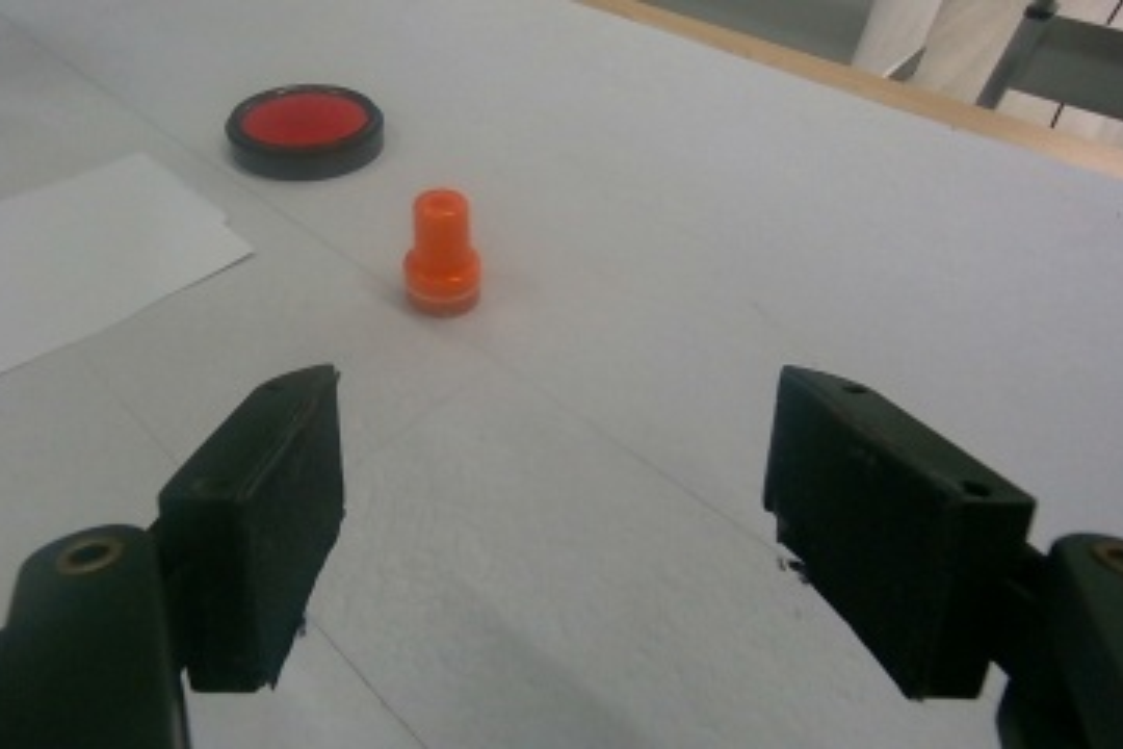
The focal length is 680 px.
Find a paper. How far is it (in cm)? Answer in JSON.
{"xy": [4, 282], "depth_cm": 23.6}
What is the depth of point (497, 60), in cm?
39.3
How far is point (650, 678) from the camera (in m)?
0.149
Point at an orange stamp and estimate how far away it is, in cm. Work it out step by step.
Position in the image: (441, 254)
Edges: (441, 188), (441, 313)
Span in pixels = 313 - 188 = 125 px
Real span ~ 4.0 cm
Depth = focal length * real span / span in pixels = 680 * 4.0 / 125 = 21.8 cm
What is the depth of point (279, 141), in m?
0.288
